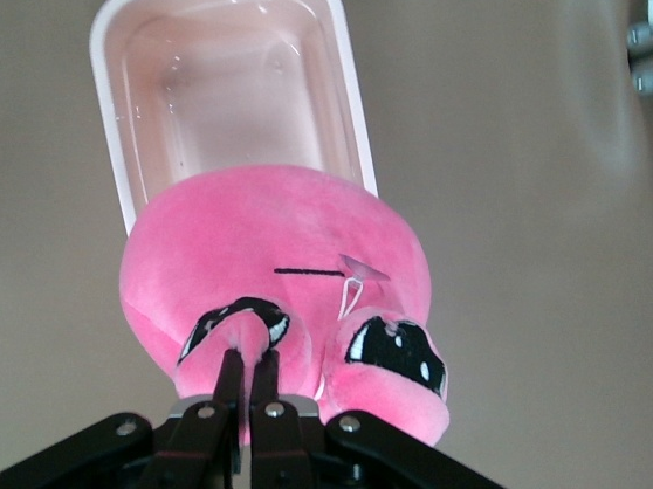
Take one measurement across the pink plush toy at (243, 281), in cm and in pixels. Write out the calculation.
True size ≈ 14.8 cm
Opposite edges: (123, 259), (426, 317)
Apparent size = √((426 − 123)² + (317 − 259)²) = 309 px
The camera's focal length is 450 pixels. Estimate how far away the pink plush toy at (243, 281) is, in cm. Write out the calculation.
Depth = focal length × true size ÷ apparent size = 450 × 14.8 ÷ 309 = 21.6 cm
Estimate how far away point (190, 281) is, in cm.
20.4
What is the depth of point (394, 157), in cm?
55.8
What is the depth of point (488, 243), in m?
0.567
